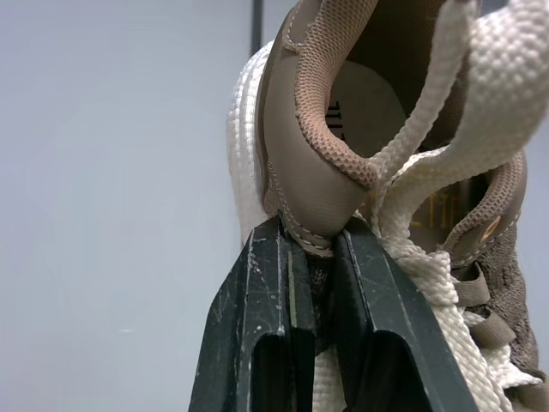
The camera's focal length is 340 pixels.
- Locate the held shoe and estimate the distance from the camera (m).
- (312, 162), 0.073 m
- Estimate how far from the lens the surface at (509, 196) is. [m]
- about 0.084 m
